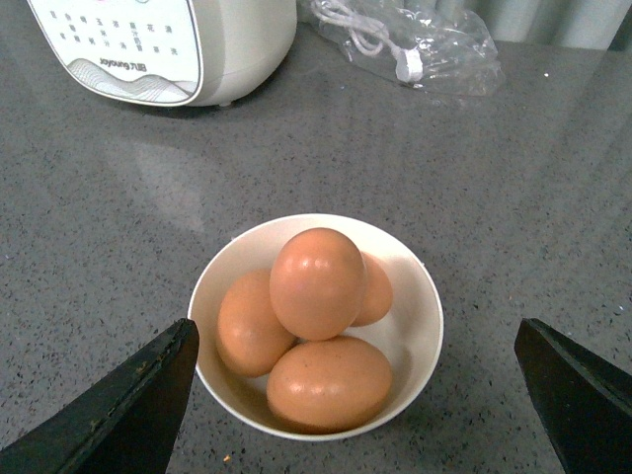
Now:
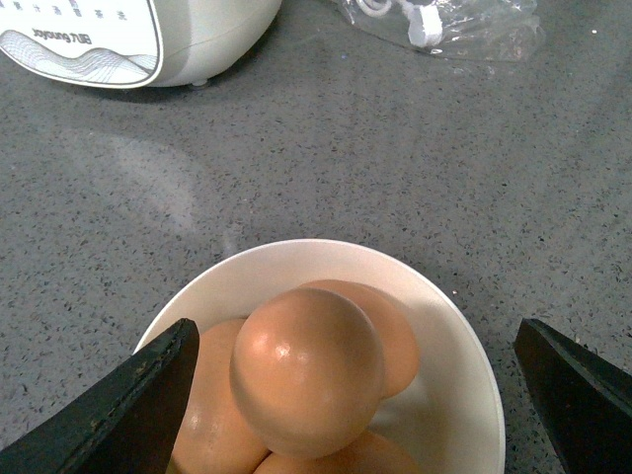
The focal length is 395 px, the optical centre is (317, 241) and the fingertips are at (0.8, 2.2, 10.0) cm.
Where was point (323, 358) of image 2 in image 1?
[330, 268]
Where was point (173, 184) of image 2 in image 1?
[206, 181]
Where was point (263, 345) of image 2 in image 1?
[291, 261]
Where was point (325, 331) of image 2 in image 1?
[331, 252]
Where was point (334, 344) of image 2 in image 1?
[336, 259]
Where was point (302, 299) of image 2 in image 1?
[317, 232]
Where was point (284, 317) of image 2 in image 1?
[305, 244]
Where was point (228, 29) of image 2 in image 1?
[253, 62]
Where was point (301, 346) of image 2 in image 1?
[316, 260]
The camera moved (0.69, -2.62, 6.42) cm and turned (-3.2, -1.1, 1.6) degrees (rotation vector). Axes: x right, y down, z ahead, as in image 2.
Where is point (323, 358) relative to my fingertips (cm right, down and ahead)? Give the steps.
In image 1: (330, 268)
Lens distortion: small
With the camera's turn undone = (330, 268) rotated by (3.2, 1.1, -1.6) degrees = (338, 245)
Disparity in y = 245 - 358 = -113 px
Pixels from centre = 245 - 241 = 4 px
Depth = (focal length · move down - pixels from centre · move ahead) / disparity = (395 · (-2.62) - 4 · 6.42) / (-113) = (-1034.9 - 25.68) / (-113) = -1060.58 / (-113) = 9.4 cm
Right of the camera = (x - centre x) · depth / focal length = (323 - 317) · 9.4 / 395 = 0.1 cm
Down from the camera = (y - centre y) · depth / focal length = (358 - 241) · 9.4 / 395 = 2.8 cm
From the fingertips = (right, down, depth) - fingertips = (0.1, 2.8, 9.4) - (0.8, 2.2, 10.0) = (-0.7, 0.6, -0.6) cm
If I closed now, would that point be between the fingertips? yes
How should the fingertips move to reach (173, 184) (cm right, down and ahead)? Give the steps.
In image 1: (206, 181)
Lens distortion: small
With the camera's turn undone = (206, 181) rotated by (3.2, 1.1, -1.6) degrees = (211, 162)
Disparity in x = 211 - 173 = 38 px
Pixels from centre = 211 - 317 = -106 px
Depth = (focal length · move right - pixels from centre · move ahead) / disparity = (395 · 0.69 - (-106) · 6.42) / 38 = (272.55 - (-680.52)) / 38 = 953.07 / 38 = 25.1 cm
Right of the camera = (x - centre x) · depth / focal length = (173 - 317) · 25.1 / 395 = -9.2 cm
Down from the camera = (y - centre y) · depth / focal length = (184 - 241) · 25.1 / 395 = -3.6 cm
From the fingertips = (right, down, depth) - fingertips = (-9.2, -3.6, 25.1) - (0.8, 2.2, 10.0) = (-10.0, -5.8, 15.1) cm
If I closed now, would that point be between the fingertips? no
